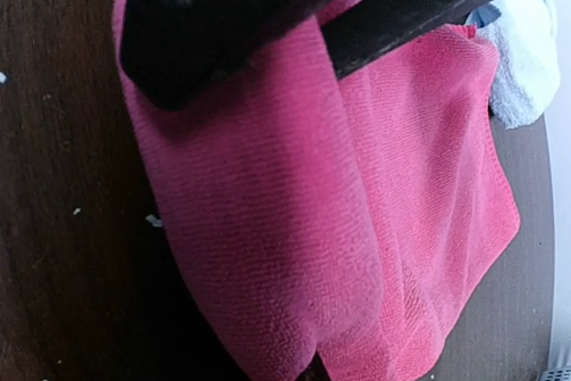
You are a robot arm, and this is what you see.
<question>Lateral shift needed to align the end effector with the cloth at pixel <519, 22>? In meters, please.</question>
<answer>Compared with the fingertips, the cloth at pixel <519, 22> sits off to the side by 0.175 m right.</answer>
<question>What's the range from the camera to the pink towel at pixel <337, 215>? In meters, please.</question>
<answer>From the viewpoint of this photo, the pink towel at pixel <337, 215> is 0.070 m away.</answer>
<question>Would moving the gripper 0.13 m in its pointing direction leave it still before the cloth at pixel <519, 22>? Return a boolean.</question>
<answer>True</answer>
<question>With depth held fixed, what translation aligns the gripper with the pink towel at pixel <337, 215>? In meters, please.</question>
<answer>To aim the arm at the pink towel at pixel <337, 215>, jog it 0.010 m right and 0.048 m up.</answer>
